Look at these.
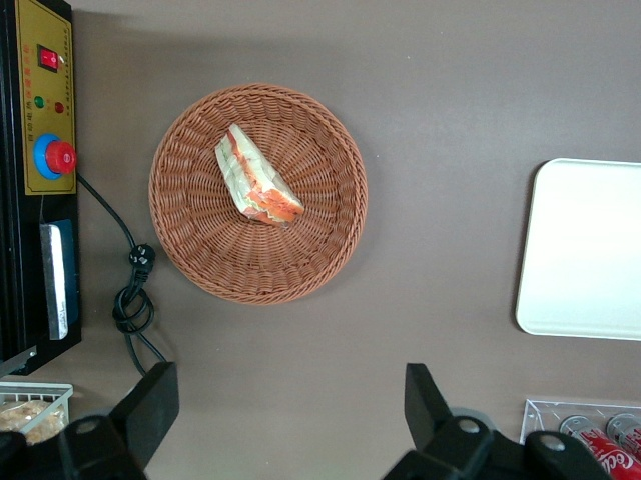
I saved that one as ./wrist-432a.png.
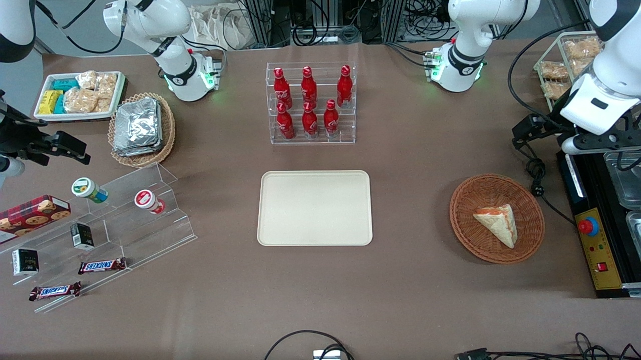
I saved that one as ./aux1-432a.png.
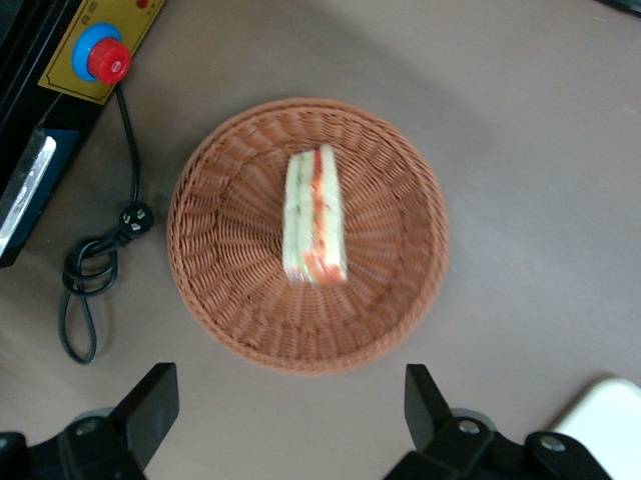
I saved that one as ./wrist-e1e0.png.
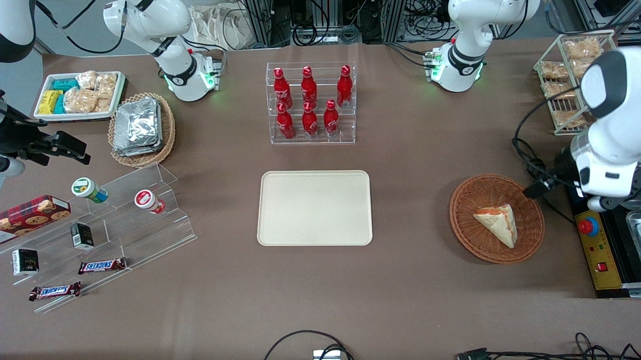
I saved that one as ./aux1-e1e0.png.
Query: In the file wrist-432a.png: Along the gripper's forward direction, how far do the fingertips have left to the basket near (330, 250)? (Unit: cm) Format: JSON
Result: {"estimate_cm": 38.4}
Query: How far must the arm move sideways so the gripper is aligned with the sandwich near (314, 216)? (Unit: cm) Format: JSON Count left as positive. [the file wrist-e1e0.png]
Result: {"left_cm": -0.5}
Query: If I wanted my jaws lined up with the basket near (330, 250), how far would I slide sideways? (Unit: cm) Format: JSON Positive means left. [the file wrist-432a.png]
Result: {"left_cm": -2.5}
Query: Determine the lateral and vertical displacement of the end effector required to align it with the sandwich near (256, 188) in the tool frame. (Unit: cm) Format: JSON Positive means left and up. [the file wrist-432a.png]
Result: {"left_cm": 6.1, "up_cm": 6.9}
